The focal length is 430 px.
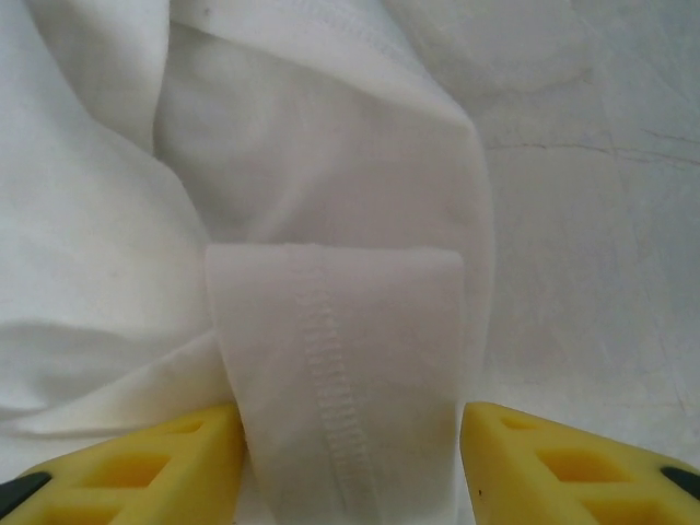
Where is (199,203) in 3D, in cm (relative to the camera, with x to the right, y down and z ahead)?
(-3.9, -1.6, 11.6)

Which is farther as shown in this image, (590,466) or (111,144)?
(111,144)

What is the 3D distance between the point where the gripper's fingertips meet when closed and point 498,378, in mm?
58

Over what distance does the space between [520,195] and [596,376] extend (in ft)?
0.20

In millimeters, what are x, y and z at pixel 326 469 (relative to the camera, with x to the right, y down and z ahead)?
(-4, 42, 87)

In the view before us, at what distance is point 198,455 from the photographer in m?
0.07

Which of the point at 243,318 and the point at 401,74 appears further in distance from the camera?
the point at 401,74

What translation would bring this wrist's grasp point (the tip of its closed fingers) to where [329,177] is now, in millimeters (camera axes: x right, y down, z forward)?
(-6, -59, 26)

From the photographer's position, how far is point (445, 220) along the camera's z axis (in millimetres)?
121

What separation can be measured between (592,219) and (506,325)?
4.1 centimetres

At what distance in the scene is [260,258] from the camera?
7.8 cm

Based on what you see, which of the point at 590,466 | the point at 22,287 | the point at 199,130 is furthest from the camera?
the point at 199,130

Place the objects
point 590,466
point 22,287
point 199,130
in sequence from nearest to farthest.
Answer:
point 590,466
point 22,287
point 199,130

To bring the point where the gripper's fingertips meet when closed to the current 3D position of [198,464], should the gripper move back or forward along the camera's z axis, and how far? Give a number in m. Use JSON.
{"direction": "back", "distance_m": 0.025}

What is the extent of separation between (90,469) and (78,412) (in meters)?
0.03

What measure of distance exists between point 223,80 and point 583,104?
0.10 m

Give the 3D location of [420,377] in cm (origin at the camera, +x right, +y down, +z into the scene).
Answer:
(1.5, 2.3, 8.5)

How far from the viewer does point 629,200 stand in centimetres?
13.0

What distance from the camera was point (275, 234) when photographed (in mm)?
118

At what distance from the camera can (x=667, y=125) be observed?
0.13m

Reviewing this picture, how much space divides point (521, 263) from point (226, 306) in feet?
0.29

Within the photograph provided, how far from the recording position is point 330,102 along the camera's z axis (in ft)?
0.38

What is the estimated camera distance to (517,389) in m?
0.13

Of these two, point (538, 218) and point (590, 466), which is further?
point (538, 218)

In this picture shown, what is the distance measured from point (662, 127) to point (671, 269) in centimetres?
4.4

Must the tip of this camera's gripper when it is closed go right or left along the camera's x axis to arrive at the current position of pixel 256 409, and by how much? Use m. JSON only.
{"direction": "left", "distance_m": 0.018}

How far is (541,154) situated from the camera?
127mm
